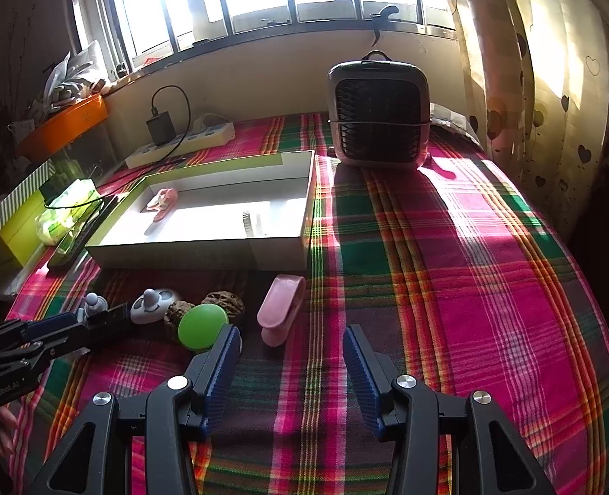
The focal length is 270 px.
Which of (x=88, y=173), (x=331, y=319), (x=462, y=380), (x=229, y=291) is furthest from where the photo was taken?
(x=88, y=173)

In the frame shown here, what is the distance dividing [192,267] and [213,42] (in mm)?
532

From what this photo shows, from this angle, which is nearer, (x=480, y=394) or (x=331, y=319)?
(x=480, y=394)

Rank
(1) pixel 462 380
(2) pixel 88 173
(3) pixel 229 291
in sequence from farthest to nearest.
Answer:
(2) pixel 88 173 → (3) pixel 229 291 → (1) pixel 462 380

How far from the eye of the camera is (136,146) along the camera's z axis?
585 millimetres

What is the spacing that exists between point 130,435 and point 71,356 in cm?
19.8

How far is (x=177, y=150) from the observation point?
46.8 cm

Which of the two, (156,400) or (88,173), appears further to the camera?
(88,173)

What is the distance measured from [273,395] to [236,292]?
0.09 m

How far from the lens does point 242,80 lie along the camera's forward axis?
1.646 ft

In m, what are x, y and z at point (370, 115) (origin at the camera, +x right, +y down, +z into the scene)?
(0.074, -0.147, 0.264)

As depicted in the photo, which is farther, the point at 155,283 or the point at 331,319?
the point at 155,283

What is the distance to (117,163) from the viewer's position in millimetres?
564

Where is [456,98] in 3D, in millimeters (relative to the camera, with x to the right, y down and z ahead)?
(361, -355, 479)

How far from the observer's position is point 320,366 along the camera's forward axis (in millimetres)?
150

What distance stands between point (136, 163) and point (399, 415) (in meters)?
0.63

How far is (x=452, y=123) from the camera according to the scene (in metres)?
0.36

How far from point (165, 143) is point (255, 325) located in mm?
492

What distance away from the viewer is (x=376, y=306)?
0.579 ft

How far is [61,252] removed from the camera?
10.86 inches

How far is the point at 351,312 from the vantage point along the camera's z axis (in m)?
0.17

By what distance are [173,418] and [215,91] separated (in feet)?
2.09

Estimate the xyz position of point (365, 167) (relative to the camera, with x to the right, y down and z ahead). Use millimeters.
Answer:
(77, -101, 319)
